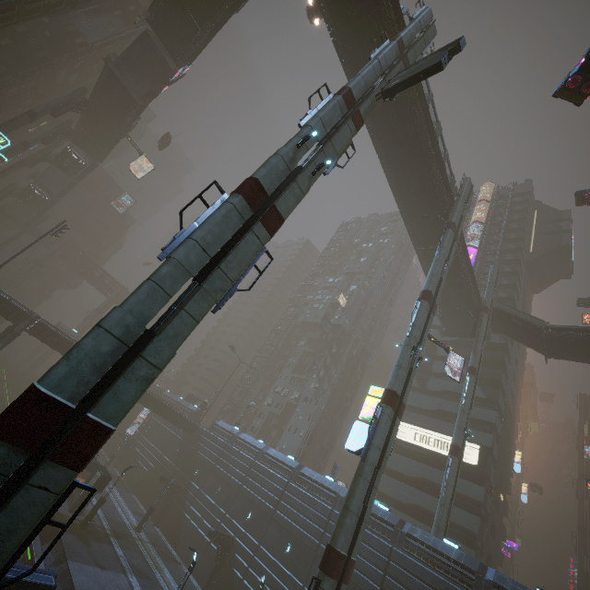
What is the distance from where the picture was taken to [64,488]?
699 cm

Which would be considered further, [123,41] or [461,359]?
[123,41]

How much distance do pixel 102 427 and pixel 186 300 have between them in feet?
13.1

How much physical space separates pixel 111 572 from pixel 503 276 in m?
63.1

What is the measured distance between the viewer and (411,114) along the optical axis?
1048 inches

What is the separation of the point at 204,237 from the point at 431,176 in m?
28.2

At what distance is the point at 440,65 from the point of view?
14.6m

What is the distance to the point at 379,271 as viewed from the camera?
72.9 meters

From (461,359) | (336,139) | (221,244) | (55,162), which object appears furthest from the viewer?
(55,162)

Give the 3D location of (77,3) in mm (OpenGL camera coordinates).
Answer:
(-25896, 34803, -35188)

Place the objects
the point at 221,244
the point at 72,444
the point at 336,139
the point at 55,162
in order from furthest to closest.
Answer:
the point at 55,162, the point at 336,139, the point at 221,244, the point at 72,444

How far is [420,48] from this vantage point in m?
22.4

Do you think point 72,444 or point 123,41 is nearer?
point 72,444

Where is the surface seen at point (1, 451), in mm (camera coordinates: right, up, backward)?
(-6178, -3288, -6207)

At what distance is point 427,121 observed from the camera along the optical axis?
2703 cm

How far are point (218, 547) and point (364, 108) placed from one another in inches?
1561

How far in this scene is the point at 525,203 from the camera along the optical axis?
6044cm

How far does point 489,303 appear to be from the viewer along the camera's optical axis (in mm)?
38094

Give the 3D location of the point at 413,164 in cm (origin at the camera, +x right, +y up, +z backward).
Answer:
(1197, 1318, -2980)

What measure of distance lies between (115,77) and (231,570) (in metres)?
56.7

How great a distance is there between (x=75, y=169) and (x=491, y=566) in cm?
8682

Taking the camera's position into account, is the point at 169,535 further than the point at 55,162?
No

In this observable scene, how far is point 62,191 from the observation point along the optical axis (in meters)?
59.8
